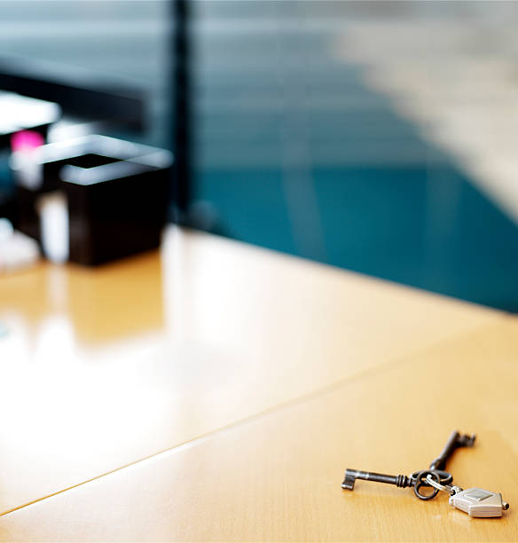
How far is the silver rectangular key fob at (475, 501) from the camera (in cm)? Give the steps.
Opposite edges: (449, 503), (508, 503)
True size ≈ 4.5 cm
Apparent size = 508 − 449 = 59 px
Focal length ≈ 1590 px
Distance from the camera = focal length × true size / apparent size = 1590 × 4.5 / 59 = 121.3 cm
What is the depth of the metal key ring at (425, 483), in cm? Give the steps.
Opposite edges: (426, 469), (426, 501)
True size ≈ 2.4 cm
Apparent size = 501 − 469 = 32 px
Distance from the camera = focal length × true size / apparent size = 1590 × 2.4 / 32 = 119.2 cm
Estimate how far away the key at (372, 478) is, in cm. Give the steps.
Opposite edges: (343, 479), (412, 486)
True size ≈ 5.4 cm
Apparent size = √((412 − 343)² + (486 − 479)²) = 69 px
Distance from the camera = focal length × true size / apparent size = 1590 × 5.4 / 69 = 124.4 cm
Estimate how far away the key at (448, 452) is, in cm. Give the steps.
Opposite edges: (429, 469), (472, 433)
True size ≈ 4.5 cm
Apparent size = √((472 − 429)² + (469 − 433)²) = 56 px
Distance from the camera = focal length × true size / apparent size = 1590 × 4.5 / 56 = 127.8 cm
